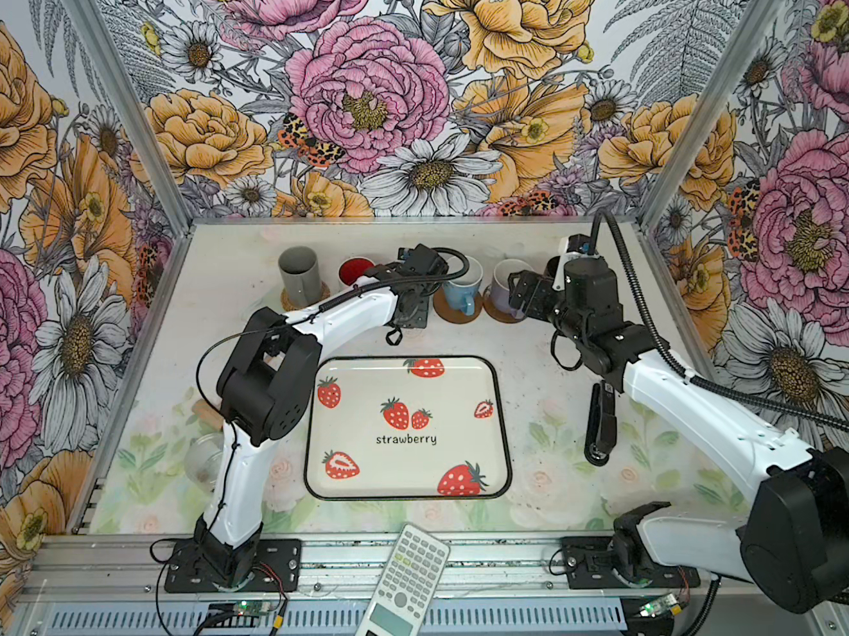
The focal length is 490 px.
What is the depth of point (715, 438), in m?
0.490
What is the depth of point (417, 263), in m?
0.793
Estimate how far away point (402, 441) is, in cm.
88.1
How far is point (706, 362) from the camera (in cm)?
104.1
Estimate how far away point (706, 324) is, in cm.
106.1
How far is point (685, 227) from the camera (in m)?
1.142
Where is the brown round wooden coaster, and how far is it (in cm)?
(489, 308), 107.7 cm
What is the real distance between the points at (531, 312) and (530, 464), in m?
0.289
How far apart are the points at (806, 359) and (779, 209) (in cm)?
26.0
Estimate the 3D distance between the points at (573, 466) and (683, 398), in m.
0.398
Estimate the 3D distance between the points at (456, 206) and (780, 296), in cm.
69.3
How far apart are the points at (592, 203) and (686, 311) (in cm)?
34.2
